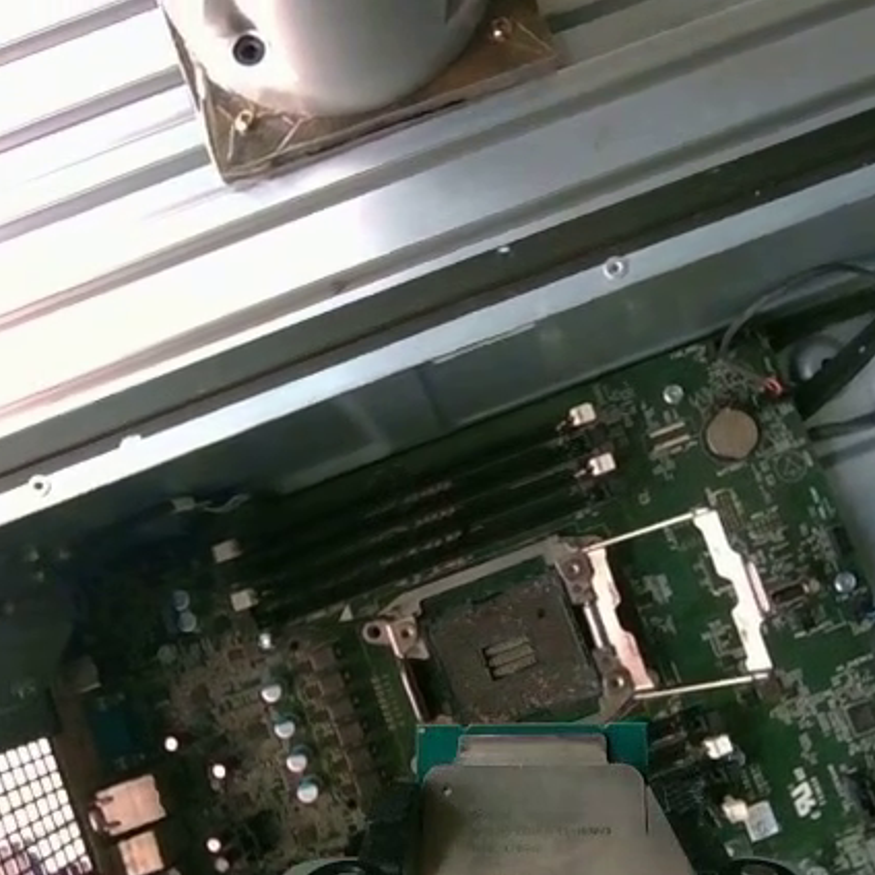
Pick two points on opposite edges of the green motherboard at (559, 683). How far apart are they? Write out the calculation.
Actual size ≈ 28.0 cm
Edges: (176, 789), (870, 598)
Size in the image = √((870 − 176)² + (789 − 598)²) = 720 px
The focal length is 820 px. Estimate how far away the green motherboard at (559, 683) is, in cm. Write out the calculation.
Distance = focal length × actual size ÷ size in the image = 820 × 28.0 ÷ 720 = 31.9 cm
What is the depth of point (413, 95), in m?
0.356
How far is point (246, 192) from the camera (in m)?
0.368
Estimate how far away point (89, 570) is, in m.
0.307
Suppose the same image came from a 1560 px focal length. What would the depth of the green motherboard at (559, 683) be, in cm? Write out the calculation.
Distance = focal length × actual size ÷ size in the image = 1560 × 28.0 ÷ 720 = 60.7 cm
